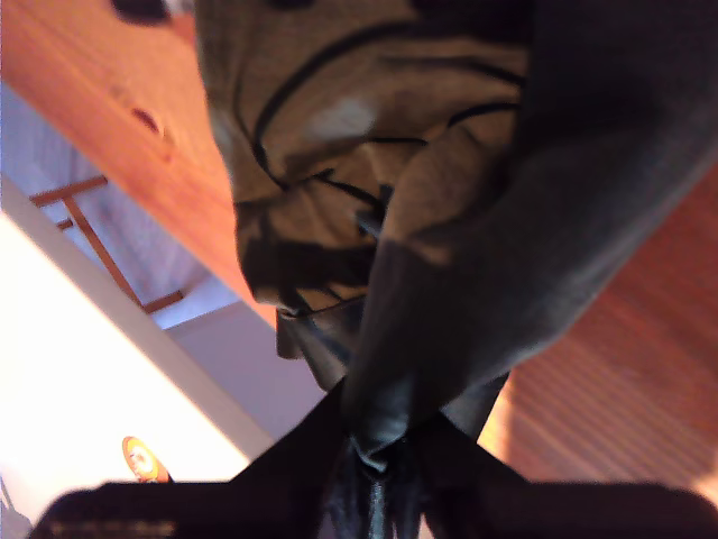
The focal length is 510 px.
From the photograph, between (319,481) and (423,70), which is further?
(423,70)

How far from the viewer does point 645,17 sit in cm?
12.7

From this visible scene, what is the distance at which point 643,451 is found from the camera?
16.0cm

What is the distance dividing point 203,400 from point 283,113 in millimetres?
162

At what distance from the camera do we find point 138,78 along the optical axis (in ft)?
0.747

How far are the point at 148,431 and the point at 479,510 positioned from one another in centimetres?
28.5

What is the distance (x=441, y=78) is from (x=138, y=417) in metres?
0.251

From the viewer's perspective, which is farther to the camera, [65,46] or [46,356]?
[46,356]

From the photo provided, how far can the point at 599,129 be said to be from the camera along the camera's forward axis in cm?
13.4

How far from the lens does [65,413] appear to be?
13.74 inches

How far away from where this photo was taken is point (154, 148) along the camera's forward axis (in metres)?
0.236

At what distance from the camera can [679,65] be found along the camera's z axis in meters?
0.128

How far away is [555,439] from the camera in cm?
17.4

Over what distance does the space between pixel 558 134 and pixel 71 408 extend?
13.61 inches

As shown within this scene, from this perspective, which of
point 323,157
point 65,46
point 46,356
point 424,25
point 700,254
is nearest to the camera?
point 700,254

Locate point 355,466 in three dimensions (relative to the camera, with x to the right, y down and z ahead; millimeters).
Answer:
(-2, 38, 100)

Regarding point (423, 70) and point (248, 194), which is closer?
point (423, 70)

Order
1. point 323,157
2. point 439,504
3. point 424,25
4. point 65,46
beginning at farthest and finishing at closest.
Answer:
1. point 65,46
2. point 323,157
3. point 424,25
4. point 439,504

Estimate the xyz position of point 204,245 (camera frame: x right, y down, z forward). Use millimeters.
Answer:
(-75, -11, 239)

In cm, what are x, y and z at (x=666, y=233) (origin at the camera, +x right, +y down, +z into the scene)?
(8.1, -1.0, 13.7)

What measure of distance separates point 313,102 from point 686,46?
0.387 feet

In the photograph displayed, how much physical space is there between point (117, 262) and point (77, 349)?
5.223ft

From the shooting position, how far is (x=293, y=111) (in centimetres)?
19.6
